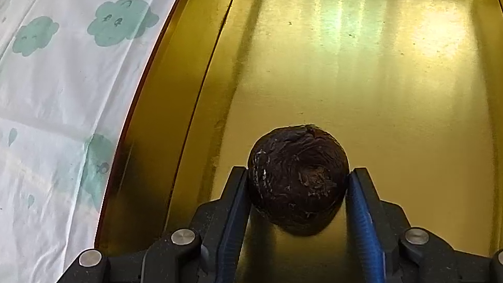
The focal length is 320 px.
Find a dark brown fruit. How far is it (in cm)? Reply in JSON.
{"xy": [297, 167], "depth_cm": 10.8}
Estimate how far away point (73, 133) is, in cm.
15.6
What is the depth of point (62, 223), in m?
0.129
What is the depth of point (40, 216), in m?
0.131
